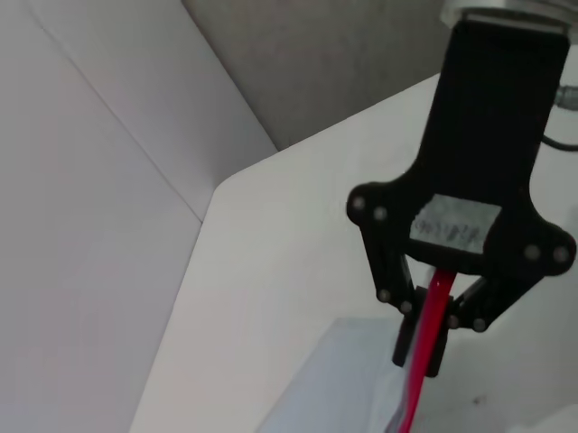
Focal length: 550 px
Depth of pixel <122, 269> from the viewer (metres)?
Roughly 0.564 metres from the viewpoint.
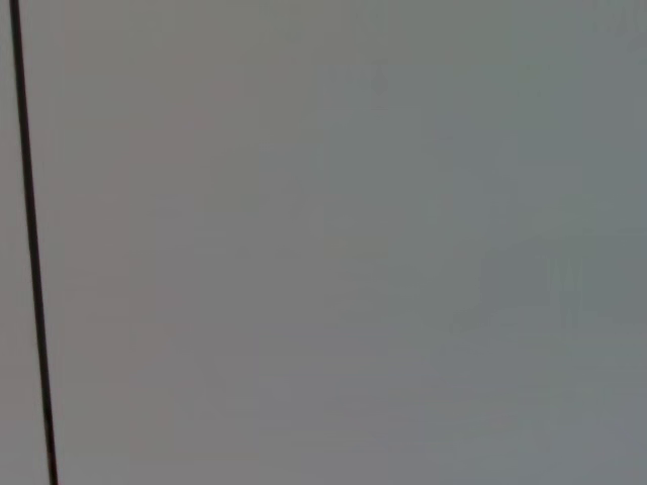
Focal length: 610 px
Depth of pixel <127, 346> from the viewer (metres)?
Roughly 0.312 metres from the viewpoint.
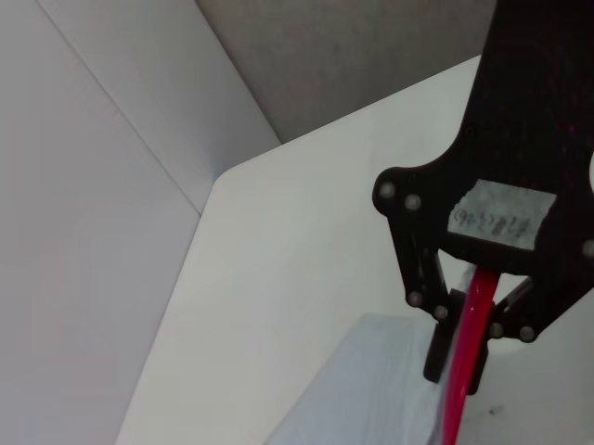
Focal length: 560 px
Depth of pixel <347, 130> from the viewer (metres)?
Roughly 0.700 metres from the viewpoint.
